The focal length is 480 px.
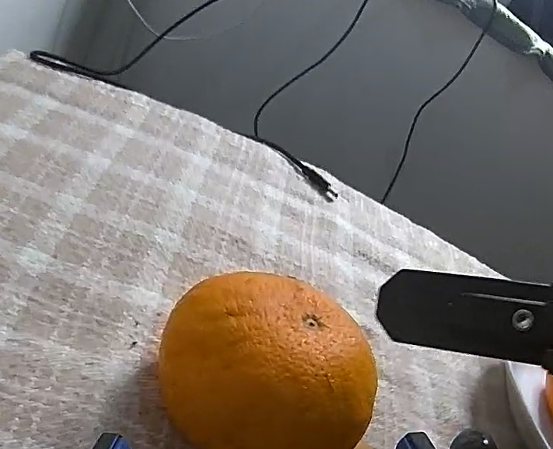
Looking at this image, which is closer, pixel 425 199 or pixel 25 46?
pixel 25 46

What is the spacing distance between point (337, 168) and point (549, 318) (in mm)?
552

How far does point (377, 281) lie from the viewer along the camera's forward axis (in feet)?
0.908

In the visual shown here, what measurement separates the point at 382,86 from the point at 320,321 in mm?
472

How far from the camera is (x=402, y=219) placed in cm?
35.8

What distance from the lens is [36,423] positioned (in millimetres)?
125

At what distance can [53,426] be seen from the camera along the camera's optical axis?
12.8 centimetres

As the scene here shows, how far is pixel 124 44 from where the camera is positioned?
531 millimetres

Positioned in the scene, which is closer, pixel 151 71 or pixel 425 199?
pixel 151 71

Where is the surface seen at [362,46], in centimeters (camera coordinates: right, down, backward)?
(9.9, -21.0, -52.8)

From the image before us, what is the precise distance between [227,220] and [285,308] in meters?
0.112

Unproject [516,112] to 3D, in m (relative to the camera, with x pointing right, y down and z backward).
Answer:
(0.308, -0.159, -0.562)

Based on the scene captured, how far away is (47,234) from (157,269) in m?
0.050

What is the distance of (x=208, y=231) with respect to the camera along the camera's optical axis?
0.772 ft

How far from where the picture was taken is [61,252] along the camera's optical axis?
182 millimetres

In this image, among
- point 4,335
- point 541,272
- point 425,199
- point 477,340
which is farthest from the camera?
point 541,272

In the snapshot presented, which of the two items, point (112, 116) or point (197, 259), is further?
point (112, 116)

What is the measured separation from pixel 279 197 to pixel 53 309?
0.530ft

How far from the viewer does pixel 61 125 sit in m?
0.244

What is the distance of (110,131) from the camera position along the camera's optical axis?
0.851 feet

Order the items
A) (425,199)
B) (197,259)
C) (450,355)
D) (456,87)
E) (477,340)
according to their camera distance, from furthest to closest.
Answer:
(425,199) → (456,87) → (450,355) → (197,259) → (477,340)

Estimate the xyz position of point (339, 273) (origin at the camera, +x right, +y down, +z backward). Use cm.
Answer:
(3.5, 2.7, -26.3)
